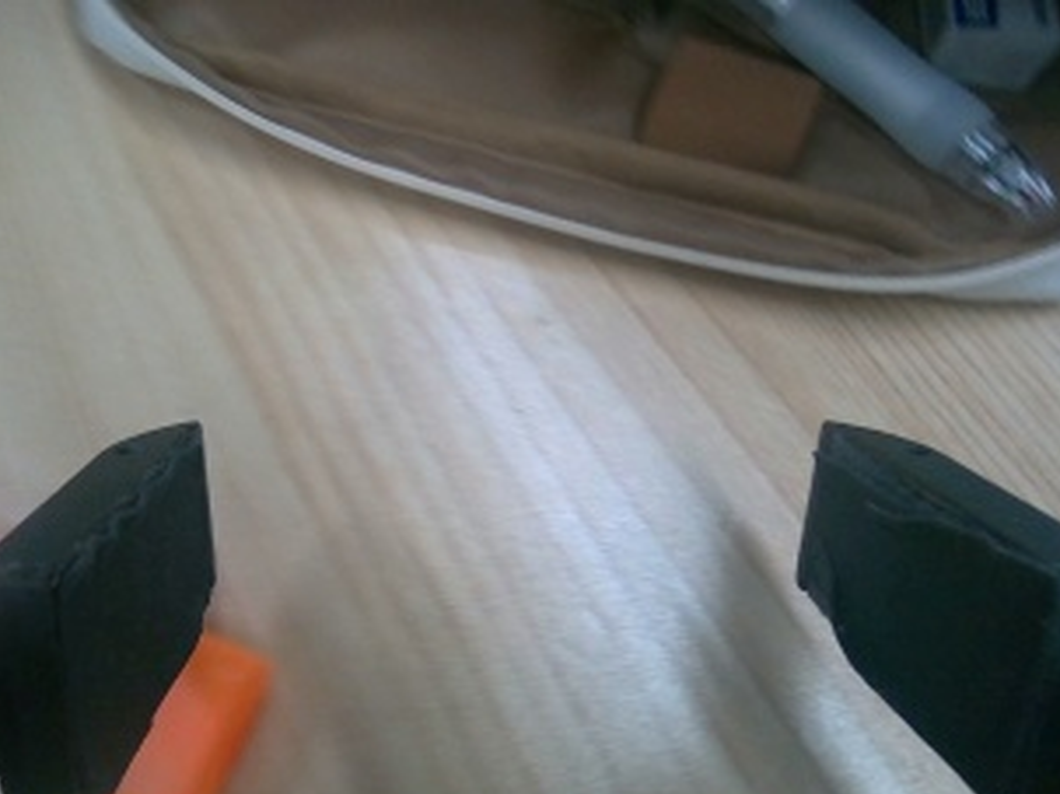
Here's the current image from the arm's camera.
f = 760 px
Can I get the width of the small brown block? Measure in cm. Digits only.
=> 2.6
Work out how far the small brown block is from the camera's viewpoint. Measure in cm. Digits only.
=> 13.1
